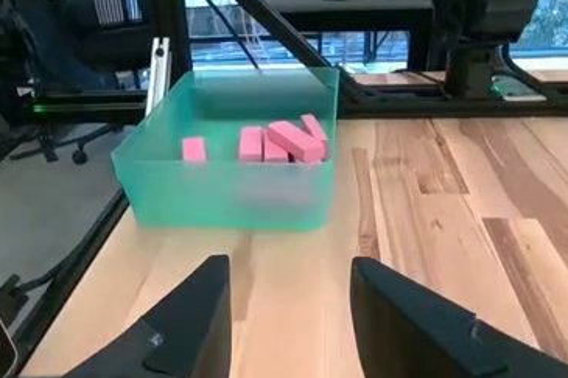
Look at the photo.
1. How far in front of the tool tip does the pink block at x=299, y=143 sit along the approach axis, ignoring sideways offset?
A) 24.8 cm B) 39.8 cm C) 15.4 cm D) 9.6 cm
B
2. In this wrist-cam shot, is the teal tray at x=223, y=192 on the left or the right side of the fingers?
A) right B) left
B
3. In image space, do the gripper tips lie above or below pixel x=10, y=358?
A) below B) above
B
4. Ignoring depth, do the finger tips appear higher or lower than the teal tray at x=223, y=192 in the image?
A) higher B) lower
B
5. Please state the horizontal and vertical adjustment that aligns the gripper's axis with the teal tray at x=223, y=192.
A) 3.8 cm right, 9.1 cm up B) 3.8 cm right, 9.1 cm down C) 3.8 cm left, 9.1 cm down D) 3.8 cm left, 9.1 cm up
C
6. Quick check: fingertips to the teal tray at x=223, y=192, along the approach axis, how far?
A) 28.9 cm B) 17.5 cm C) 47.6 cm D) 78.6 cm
A
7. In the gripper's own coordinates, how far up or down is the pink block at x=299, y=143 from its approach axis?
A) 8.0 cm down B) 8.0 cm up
A
